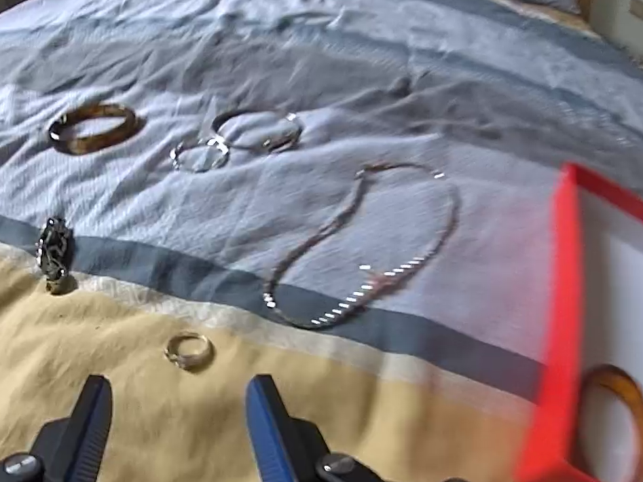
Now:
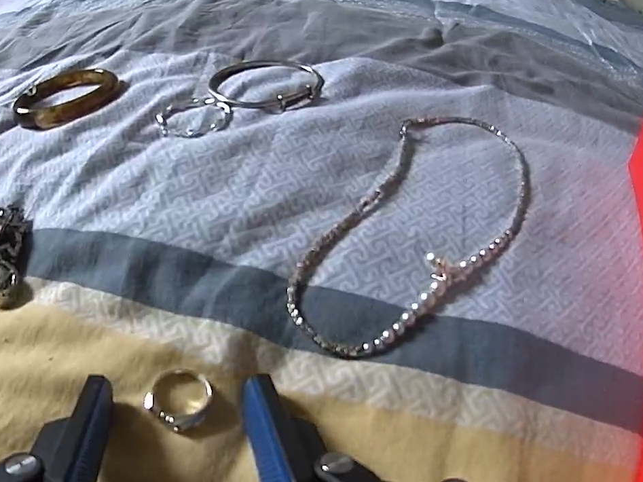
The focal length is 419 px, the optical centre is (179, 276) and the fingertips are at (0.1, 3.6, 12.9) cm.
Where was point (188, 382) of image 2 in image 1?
[193, 339]
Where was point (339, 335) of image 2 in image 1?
[298, 314]
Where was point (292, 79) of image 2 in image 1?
[277, 126]
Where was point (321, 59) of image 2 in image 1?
[302, 107]
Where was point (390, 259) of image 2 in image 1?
[337, 269]
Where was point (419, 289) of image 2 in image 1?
[356, 289]
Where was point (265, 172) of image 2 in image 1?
[252, 204]
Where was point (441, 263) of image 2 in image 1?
[374, 272]
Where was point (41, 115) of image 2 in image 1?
[74, 143]
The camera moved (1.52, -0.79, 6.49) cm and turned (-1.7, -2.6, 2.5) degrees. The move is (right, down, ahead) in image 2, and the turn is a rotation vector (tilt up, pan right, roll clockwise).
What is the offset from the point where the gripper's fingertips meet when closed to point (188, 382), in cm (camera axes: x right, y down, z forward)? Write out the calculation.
In image 1: (193, 339)
Lens distortion: small
With the camera's turn undone = (193, 339) rotated by (1.7, 2.6, -2.5) degrees = (214, 325)
Parallax in y = 325 − 382 = -57 px
Pixels from centre = 325 − 276 = 49 px
Depth = (focal length × move down − pixels from centre × move ahead) / parallax = (419 × (-0.79) − 49 × 6.49) / (-57) = (-331.01 − 318.01) / (-57) = -649.02 / (-57) = 11.4 cm
Right of the camera = (x − centre x) × depth / focal length = (188 − 179) × 11.4 / 419 = 0.2 cm
Down from the camera = (y − centre y) × depth / focal length = (382 − 276) × 11.4 / 419 = 2.9 cm
From the fingertips = (right, down, depth) − fingertips = (0.2, 2.9, 11.4) − (0.1, 3.6, 12.9) = (0.1, -0.7, -1.5) cm
Between the fingers? maybe
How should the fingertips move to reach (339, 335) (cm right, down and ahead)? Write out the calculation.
In image 1: (298, 314)
Lens distortion: small
With the camera's turn undone = (298, 314) rotated by (1.7, 2.6, -2.5) degrees = (320, 296)
Parallax in y = 296 − 335 = -39 px
Pixels from centre = 296 − 276 = 20 px
Depth = (focal length × move down − pixels from centre × move ahead) / parallax = (419 × (-0.79) − 20 × 6.49) / (-39) = (-331.01 − 129.8) / (-39) = -460.81 / (-39) = 11.8 cm
Right of the camera ≈ 4.8 cm
Down from the camera ≈ 1.8 cm
From the fingertips = (right, down, depth) − fingertips = (4.8, 1.8, 11.8) − (0.1, 3.6, 12.9) = (4.7, -1.8, -1.1) cm
Between the fingers? no
